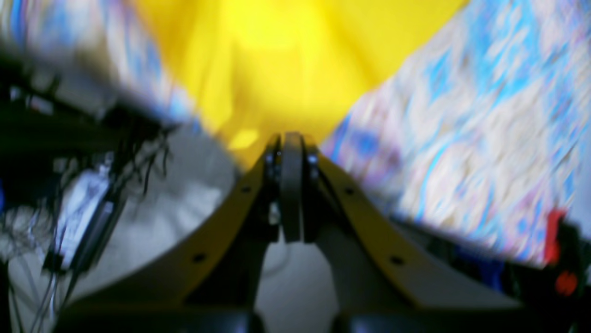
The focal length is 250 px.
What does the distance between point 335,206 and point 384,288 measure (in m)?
0.03

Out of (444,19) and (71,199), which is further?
(71,199)

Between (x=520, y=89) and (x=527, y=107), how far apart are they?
21mm

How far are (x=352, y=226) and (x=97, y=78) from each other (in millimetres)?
121

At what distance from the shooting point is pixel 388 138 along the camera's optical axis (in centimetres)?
17.0

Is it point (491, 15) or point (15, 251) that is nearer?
point (491, 15)

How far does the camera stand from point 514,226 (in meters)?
0.24

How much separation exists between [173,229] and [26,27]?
31.08 inches

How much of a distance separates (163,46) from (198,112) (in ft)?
0.10

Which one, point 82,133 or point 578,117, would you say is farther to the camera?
point 82,133

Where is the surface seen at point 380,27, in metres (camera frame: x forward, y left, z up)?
(0.155, -0.051, 0.085)

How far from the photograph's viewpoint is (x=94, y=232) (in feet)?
2.20

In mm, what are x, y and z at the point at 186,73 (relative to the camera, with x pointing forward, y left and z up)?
(112, 49, 41)

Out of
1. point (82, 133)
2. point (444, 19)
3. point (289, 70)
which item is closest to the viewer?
point (289, 70)

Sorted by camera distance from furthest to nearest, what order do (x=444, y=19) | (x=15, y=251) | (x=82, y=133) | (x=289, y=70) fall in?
1. (x=15, y=251)
2. (x=82, y=133)
3. (x=444, y=19)
4. (x=289, y=70)

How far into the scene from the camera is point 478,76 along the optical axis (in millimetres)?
205

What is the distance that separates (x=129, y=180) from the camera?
73.9 centimetres

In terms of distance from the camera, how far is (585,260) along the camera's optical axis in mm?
266

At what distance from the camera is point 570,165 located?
287mm

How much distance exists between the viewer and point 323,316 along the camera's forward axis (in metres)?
1.01

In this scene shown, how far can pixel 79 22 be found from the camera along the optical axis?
0.10 meters

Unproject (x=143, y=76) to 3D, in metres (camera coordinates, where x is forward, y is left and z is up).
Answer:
(0.111, 0.067, 0.040)

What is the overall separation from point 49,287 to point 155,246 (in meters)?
0.27
